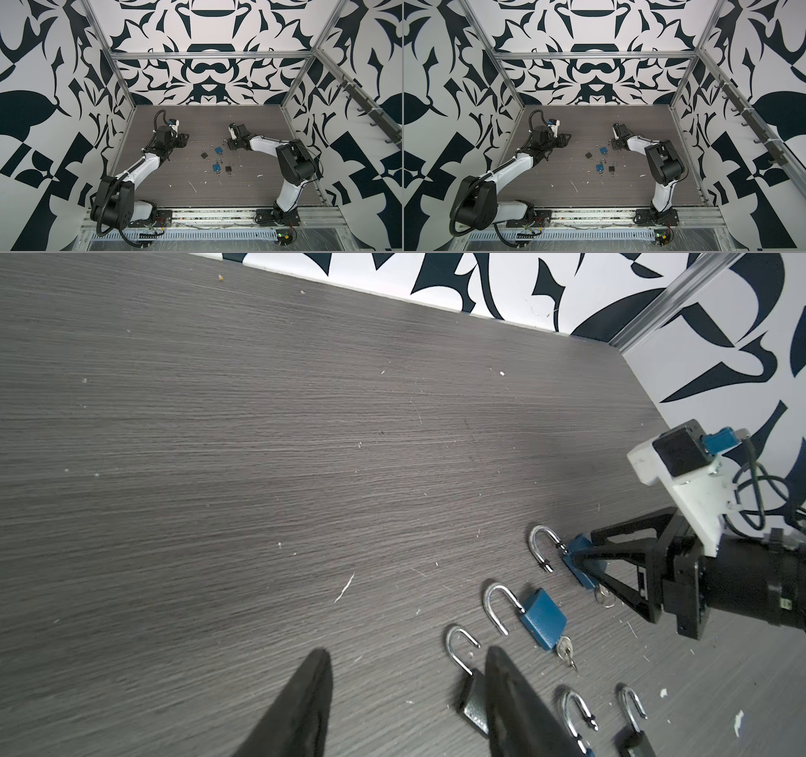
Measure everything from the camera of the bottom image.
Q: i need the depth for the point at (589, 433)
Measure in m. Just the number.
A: 0.482
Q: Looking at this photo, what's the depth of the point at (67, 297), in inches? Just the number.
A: 9.7
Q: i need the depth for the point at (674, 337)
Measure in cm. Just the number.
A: 63.4
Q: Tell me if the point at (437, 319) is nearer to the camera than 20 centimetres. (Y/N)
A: N.
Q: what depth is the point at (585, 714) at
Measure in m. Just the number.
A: 0.285
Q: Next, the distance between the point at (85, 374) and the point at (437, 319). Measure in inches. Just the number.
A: 15.2
